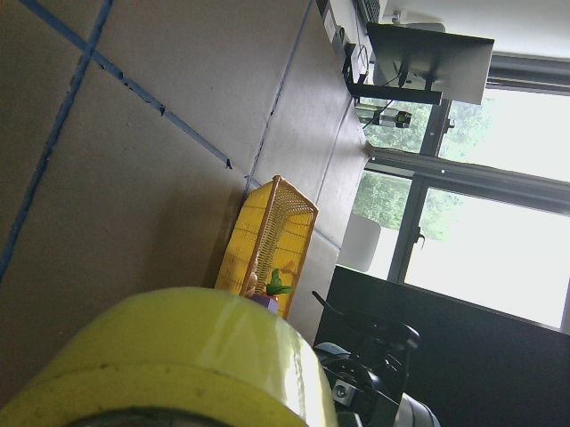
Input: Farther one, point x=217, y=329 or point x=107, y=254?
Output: point x=107, y=254
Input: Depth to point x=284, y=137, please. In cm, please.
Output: roughly 87.9 cm
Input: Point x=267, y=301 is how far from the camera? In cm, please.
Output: roughly 84.0 cm
